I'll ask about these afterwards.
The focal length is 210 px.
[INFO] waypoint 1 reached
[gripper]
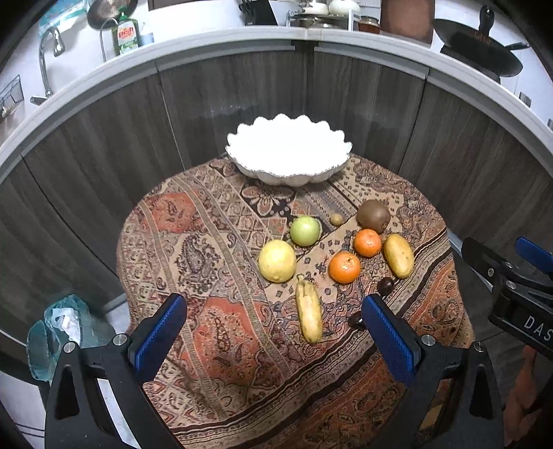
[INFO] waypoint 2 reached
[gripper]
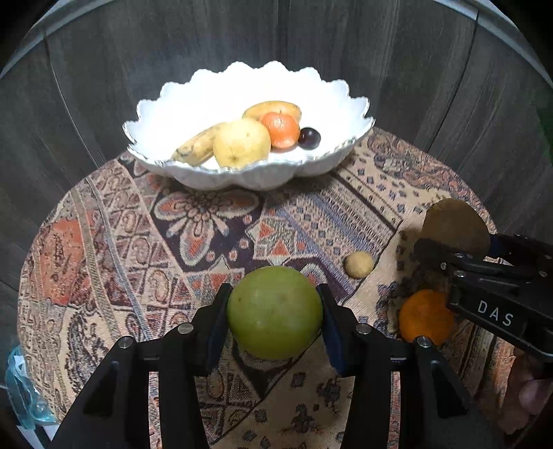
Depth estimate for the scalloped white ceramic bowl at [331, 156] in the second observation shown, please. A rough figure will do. 15 centimeters.
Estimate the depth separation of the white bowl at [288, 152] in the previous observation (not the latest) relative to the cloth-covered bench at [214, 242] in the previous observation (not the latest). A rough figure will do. 16 centimeters.
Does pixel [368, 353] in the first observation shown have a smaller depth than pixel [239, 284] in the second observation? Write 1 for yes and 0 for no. 0
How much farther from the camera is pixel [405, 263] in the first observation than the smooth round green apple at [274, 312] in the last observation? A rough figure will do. 21 centimeters.
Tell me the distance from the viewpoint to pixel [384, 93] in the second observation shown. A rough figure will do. 27 centimeters.
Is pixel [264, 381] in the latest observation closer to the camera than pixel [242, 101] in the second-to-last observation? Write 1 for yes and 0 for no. 1
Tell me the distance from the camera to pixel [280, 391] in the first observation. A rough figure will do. 21 centimeters.
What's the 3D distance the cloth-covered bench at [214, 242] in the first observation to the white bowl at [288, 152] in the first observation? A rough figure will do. 30 centimeters.
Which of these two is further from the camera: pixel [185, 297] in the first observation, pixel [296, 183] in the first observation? Pixel [296, 183] in the first observation.
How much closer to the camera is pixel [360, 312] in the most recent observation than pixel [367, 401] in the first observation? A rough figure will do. 4 centimeters.
